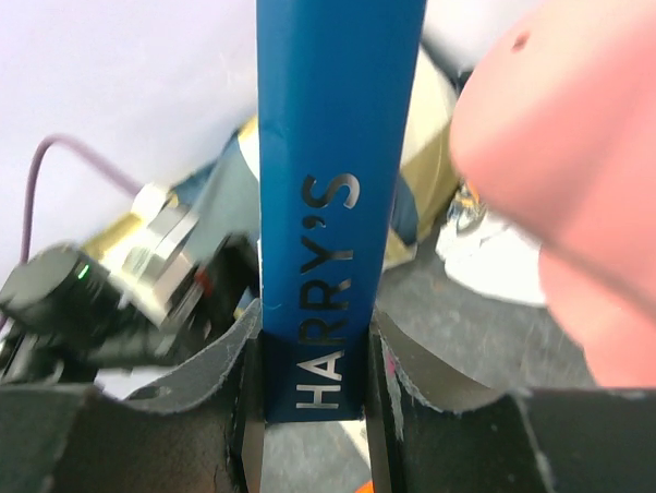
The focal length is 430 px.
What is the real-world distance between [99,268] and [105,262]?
474mm

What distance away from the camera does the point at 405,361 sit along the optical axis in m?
0.092

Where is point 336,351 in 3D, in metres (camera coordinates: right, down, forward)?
(0.002, 0.029, 0.117)

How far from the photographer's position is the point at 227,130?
0.745m

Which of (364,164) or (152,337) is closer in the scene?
(364,164)

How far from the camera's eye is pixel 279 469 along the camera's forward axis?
0.636m

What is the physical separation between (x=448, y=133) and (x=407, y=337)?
23.02 inches

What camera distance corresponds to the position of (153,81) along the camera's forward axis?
660 mm

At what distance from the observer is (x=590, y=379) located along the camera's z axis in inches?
17.80

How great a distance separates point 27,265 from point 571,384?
1.735 feet

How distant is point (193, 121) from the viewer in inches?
28.14

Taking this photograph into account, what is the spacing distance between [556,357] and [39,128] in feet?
2.522

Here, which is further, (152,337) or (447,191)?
(447,191)

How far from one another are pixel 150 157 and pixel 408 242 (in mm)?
450

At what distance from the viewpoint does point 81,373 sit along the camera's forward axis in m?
0.345

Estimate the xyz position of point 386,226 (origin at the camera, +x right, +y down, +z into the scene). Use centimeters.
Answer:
(1.3, -0.5, 9.9)

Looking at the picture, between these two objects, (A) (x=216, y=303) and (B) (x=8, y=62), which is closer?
(A) (x=216, y=303)

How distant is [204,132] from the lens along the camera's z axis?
2.395ft

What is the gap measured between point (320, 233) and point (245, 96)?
695 mm

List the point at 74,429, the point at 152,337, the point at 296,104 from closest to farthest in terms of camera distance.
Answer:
1. the point at 74,429
2. the point at 296,104
3. the point at 152,337

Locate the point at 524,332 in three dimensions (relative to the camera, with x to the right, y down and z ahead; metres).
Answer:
(0.240, 0.105, 0.521)

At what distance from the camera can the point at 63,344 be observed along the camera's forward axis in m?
0.320

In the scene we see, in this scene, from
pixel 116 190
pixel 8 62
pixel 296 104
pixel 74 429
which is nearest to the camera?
pixel 74 429
